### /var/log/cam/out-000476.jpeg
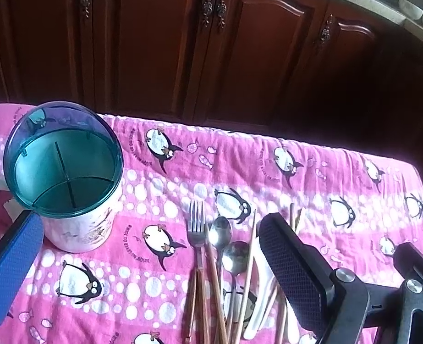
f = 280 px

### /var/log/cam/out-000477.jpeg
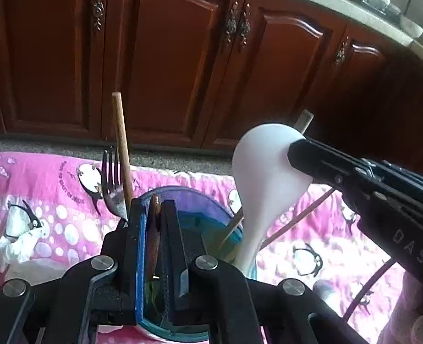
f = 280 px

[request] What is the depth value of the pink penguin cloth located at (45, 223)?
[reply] 278 millimeters
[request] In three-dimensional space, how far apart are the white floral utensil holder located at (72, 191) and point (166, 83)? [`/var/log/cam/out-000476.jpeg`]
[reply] 828 millimeters
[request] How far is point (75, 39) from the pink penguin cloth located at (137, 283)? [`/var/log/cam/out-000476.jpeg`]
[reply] 872 millimeters
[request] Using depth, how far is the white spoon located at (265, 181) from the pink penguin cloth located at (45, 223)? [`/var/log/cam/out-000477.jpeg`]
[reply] 248 millimeters
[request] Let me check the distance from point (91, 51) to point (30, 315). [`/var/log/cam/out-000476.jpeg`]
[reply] 898 millimeters
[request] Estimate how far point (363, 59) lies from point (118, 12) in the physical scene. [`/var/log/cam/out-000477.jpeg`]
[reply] 930 millimeters
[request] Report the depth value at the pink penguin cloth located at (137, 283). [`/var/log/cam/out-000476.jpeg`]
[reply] 302 millimeters
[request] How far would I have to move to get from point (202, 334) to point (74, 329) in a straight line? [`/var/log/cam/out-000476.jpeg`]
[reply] 139 millimeters
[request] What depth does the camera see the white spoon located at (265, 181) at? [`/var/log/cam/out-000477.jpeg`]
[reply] 178 millimeters
